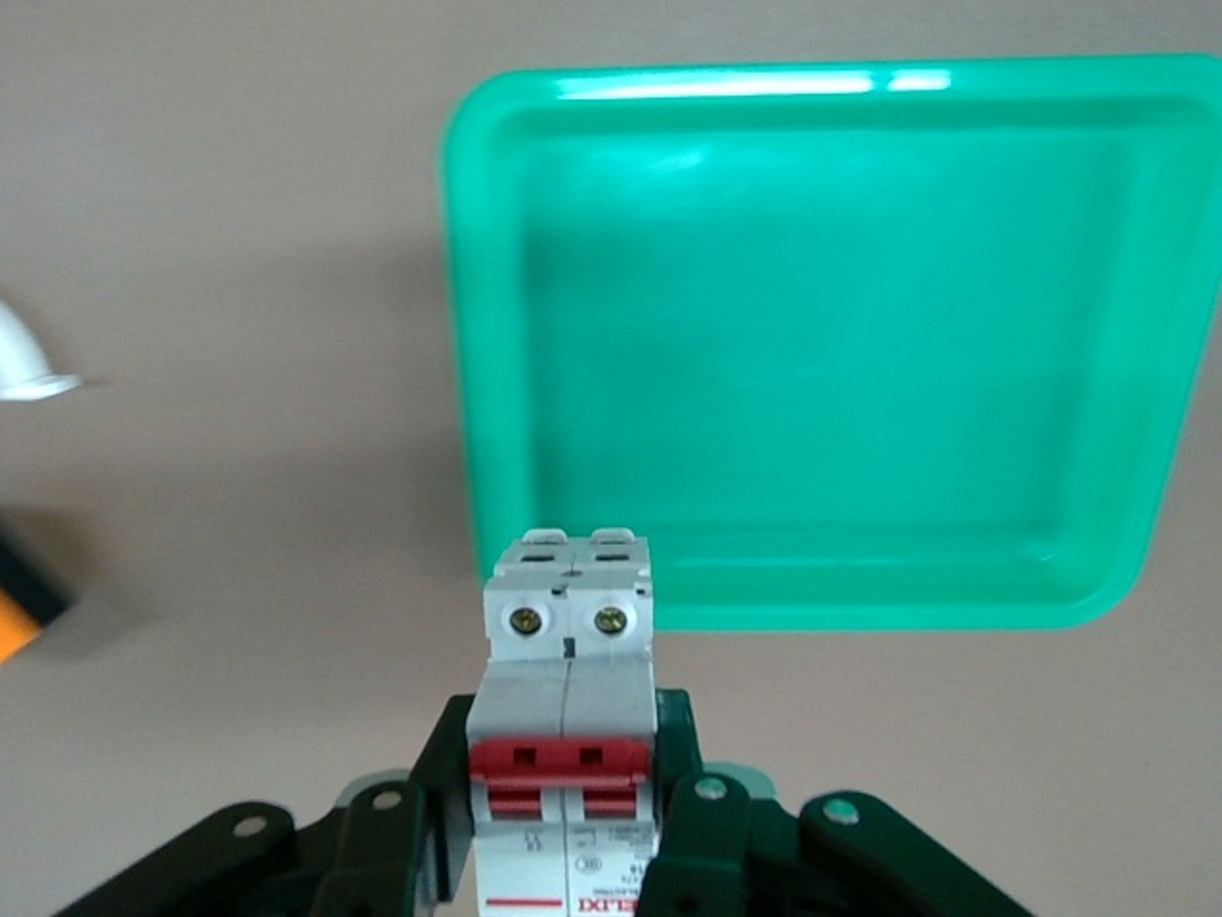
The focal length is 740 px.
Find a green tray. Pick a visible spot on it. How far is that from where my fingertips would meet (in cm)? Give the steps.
Where the fingertips would meet: pixel (566, 730), depth ≈ 16.4 cm
Green tray: pixel (842, 329), depth ≈ 35.5 cm
Ahead = object depth − fingertip depth = 35.5 − 16.4 = 19.1 cm
Right of the fingertips ≈ 12.0 cm
Down from the fingertips ≈ -12.3 cm
Straight-line distance = √(ahead² + right² + down²) = √(19.1² + 12.0² + (-12.3)²) = 25.7 cm
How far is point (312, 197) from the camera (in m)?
0.34
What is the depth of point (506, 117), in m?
0.31
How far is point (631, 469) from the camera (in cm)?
38.5
